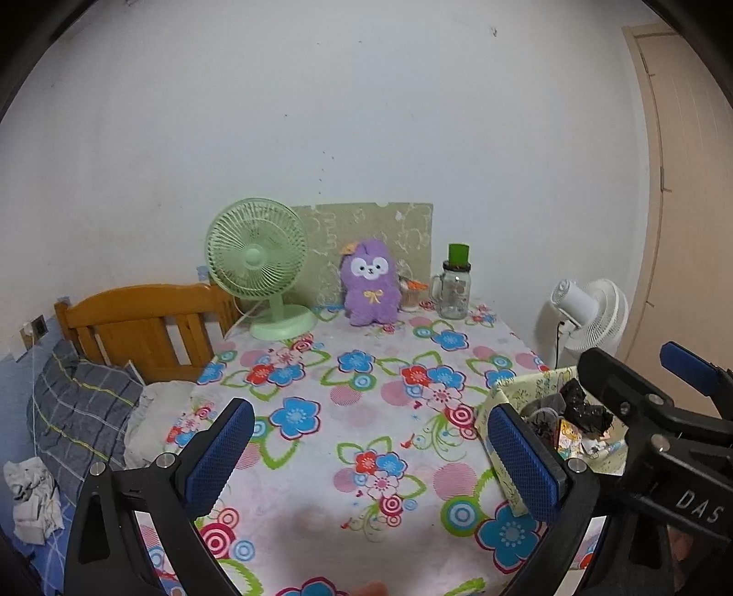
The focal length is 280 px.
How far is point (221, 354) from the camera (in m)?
0.577
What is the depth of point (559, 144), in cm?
63.5
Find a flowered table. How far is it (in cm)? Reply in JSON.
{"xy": [321, 404], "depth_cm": 44.4}
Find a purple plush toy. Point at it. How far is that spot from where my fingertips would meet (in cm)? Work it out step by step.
Where the fingertips would meet: pixel (368, 393), depth ≈ 13.1 cm
Purple plush toy: pixel (371, 288), depth ≈ 67.1 cm
Ahead = object depth − fingertip depth = 67.1 − 13.1 = 54.0 cm
Right of the fingertips ≈ 0.6 cm
Down from the fingertips ≈ -11.1 cm
Distance = √(ahead² + right² + down²) = √(54.0² + 0.6² + (-11.1)²) = 55.1 cm
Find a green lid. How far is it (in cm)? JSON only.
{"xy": [458, 254], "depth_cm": 64.5}
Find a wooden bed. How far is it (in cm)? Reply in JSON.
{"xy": [138, 330], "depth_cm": 73.2}
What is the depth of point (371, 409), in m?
0.432
